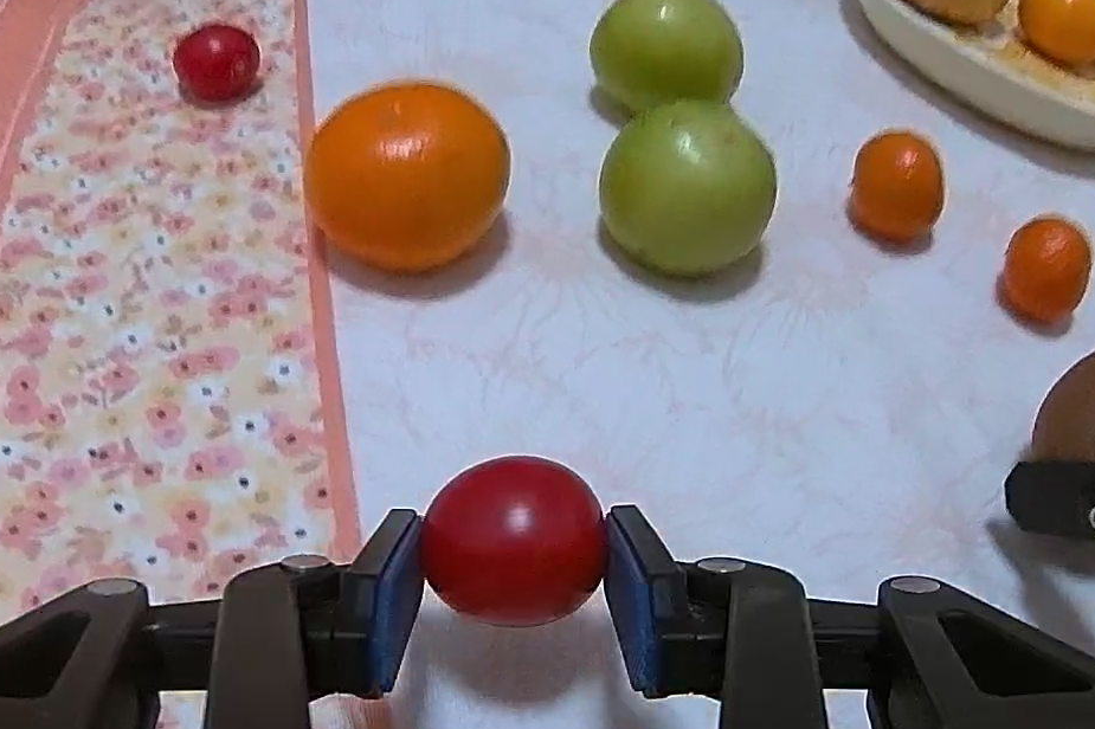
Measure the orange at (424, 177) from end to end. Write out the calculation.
Real span ≈ 5.7 cm
Edge pixels: (303, 177), (508, 177)
Span in the image = 508 - 303 = 205 px
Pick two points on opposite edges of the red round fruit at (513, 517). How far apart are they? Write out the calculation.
Real span ≈ 2.9 cm
Edge pixels: (513, 457), (513, 625)
Span in the image = 625 - 457 = 168 px
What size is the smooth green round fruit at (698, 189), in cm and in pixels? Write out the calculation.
Real span ≈ 5.2 cm
Edge pixels: (599, 189), (777, 189)
Span in the image = 777 - 599 = 178 px
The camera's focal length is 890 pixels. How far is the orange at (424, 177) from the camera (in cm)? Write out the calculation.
Distance = focal length * real span / span in the image = 890 * 5.7 / 205 = 24.7 cm
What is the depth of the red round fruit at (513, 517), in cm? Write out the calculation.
Distance = focal length * real span / span in the image = 890 * 2.9 / 168 = 15.4 cm
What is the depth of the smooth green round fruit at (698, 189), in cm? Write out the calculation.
Distance = focal length * real span / span in the image = 890 * 5.2 / 178 = 26.0 cm
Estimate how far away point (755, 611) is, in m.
0.10
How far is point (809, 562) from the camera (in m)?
0.20
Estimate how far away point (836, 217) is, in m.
0.30
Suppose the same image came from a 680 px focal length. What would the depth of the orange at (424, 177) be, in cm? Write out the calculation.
Distance = focal length * real span / span in the image = 680 * 5.7 / 205 = 18.9 cm
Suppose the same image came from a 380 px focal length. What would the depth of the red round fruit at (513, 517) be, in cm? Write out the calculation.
Distance = focal length * real span / span in the image = 380 * 2.9 / 168 = 6.6 cm
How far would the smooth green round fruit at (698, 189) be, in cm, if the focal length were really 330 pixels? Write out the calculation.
Distance = focal length * real span / span in the image = 330 * 5.2 / 178 = 9.6 cm
